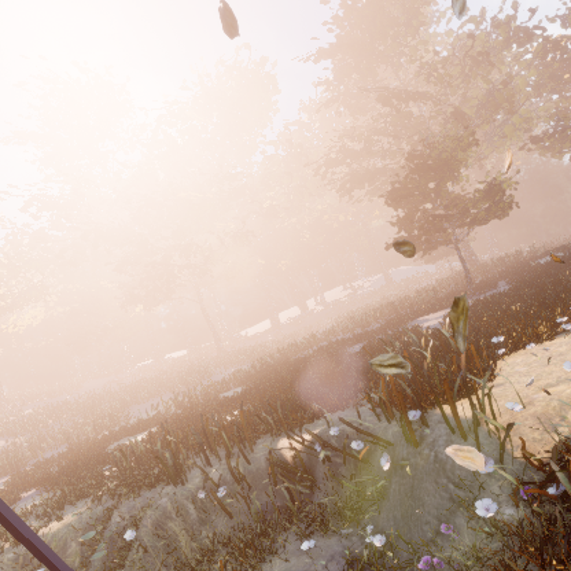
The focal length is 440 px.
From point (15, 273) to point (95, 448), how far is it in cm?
3683

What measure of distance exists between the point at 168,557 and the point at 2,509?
18.5 feet

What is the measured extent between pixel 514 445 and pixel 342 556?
3.04 m

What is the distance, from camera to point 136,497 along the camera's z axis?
383 inches

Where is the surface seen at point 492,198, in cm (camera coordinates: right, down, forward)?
(1063, -441, 2330)

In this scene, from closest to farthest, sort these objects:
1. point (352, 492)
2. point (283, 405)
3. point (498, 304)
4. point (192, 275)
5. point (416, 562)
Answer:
point (416, 562), point (352, 492), point (283, 405), point (498, 304), point (192, 275)

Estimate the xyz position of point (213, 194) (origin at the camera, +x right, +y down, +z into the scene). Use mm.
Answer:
(-8337, -10320, 51237)

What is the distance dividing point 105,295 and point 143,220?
15256 millimetres

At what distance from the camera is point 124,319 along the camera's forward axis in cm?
6371

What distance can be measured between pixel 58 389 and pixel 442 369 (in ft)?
203

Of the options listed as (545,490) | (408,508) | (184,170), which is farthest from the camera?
(184,170)

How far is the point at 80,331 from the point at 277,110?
132ft

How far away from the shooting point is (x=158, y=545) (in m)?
7.82

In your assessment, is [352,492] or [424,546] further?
[352,492]

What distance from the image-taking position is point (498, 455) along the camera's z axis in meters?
6.06

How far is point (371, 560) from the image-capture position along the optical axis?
5.91 meters

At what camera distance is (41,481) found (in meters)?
18.5

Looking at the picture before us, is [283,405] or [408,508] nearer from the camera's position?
[408,508]

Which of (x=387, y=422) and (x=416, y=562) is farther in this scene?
(x=387, y=422)

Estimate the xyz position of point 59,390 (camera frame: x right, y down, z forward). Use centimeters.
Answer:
(-2832, 1326, 5356)

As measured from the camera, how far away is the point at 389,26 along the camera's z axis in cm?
3745

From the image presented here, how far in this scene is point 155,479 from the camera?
419 inches

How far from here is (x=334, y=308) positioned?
232ft
